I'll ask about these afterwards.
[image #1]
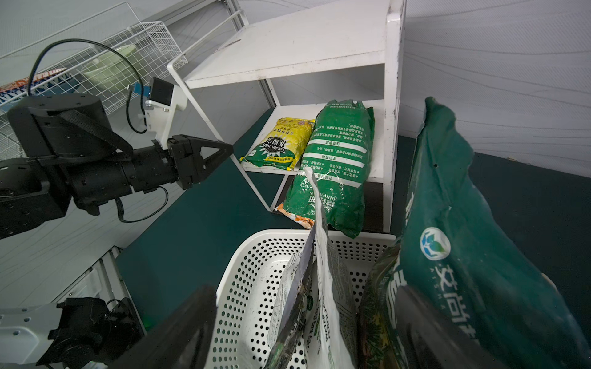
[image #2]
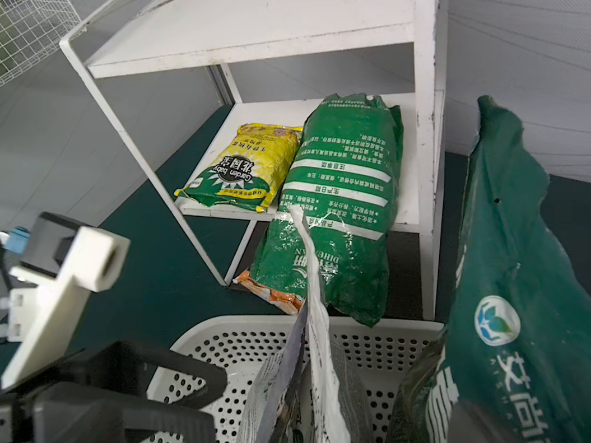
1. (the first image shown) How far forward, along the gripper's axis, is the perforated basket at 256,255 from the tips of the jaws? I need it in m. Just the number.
0.268
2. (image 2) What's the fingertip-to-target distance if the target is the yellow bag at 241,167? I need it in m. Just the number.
0.330
